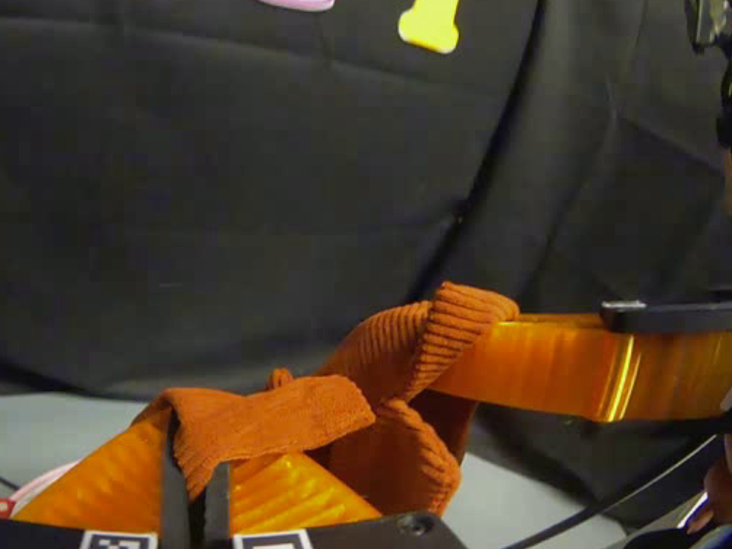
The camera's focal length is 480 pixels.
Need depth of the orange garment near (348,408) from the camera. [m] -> about 0.139m
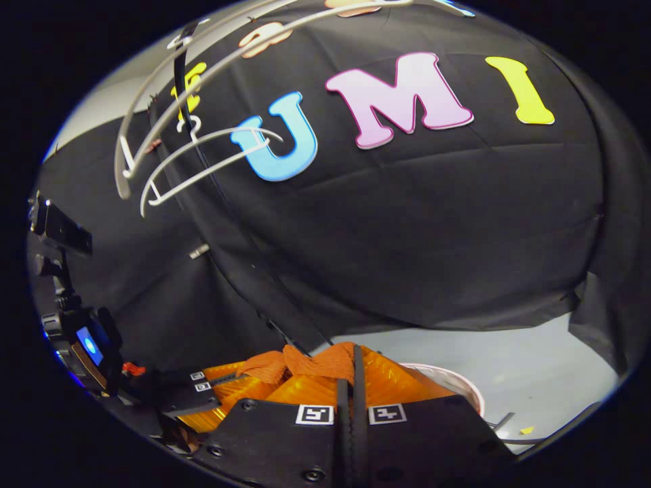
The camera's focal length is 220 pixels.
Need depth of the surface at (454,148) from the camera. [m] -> about 0.434m
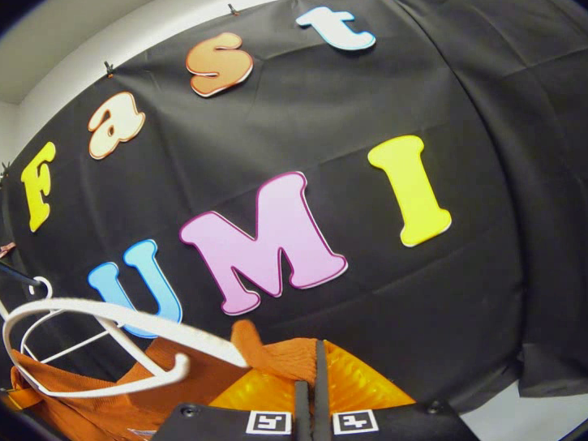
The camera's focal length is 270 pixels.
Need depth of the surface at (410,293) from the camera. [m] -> about 0.550m
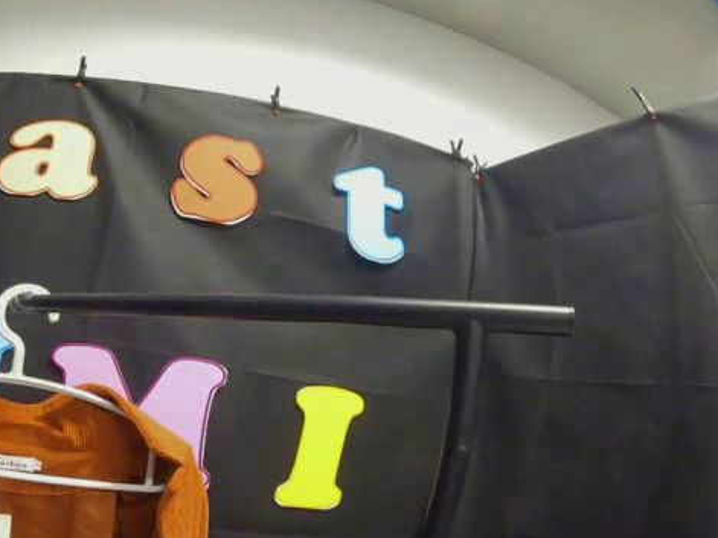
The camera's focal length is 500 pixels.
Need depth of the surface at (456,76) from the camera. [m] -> about 2.140m
